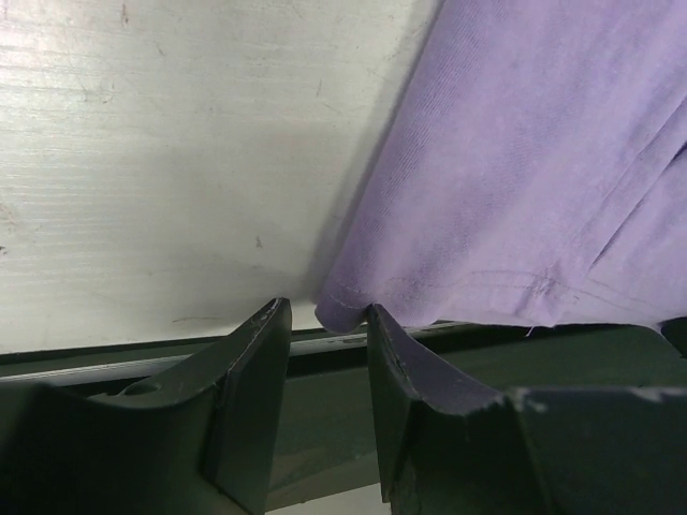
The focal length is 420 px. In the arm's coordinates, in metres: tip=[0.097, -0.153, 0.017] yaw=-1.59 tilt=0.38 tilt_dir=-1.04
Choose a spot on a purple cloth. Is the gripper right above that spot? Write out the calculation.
Purple cloth: pixel (523, 203)
Going straight down, the gripper lands at: (327, 310)
Gap right in the picture ~ 0.071 m
Gap up in the picture ~ 0.031 m
Picture right, in the arm's axes = (cos(yaw), sin(yaw)) = (cos(-1.59), sin(-1.59)) = (-0.019, -1.000)
Picture up, in the arm's axes = (-sin(yaw), cos(yaw)) = (1.000, -0.019)
Move = gap right * picture right + gap up * picture up = 0.071 * (-0.019, -1.000) + 0.031 * (1.000, -0.019) = (0.030, -0.072) m
New position = tip + move = (0.097, -0.153) + (0.030, -0.072) = (0.127, -0.225) m
Length of the move = sqrt(0.030**2 + (-0.072)**2) = 0.078 m
Lined up (within 0.02 m)? 0.078 >= 0.02, so no
